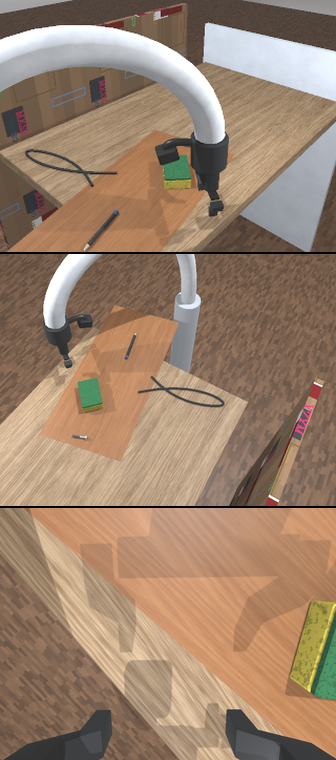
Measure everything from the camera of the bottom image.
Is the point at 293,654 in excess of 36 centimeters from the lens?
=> Nope.
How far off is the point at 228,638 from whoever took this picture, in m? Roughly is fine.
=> It's about 0.15 meters away.
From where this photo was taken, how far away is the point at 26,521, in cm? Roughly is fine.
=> 14 centimeters.
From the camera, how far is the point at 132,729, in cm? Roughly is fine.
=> 92 centimeters from the camera.
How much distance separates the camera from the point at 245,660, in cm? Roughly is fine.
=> Around 16 centimeters.
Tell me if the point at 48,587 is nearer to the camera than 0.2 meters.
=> Yep.
